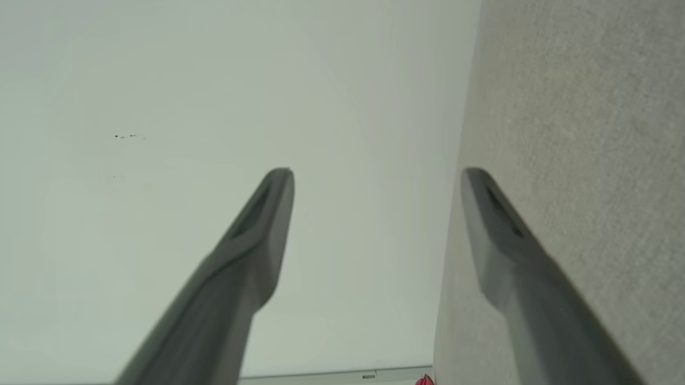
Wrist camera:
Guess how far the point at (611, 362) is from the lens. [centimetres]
6 centimetres
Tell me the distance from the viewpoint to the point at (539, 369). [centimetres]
7 centimetres
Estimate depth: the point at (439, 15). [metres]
0.57 metres
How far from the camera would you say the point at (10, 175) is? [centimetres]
76 centimetres
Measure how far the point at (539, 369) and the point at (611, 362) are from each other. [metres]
0.01 metres
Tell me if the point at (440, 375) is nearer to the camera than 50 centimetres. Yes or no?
no
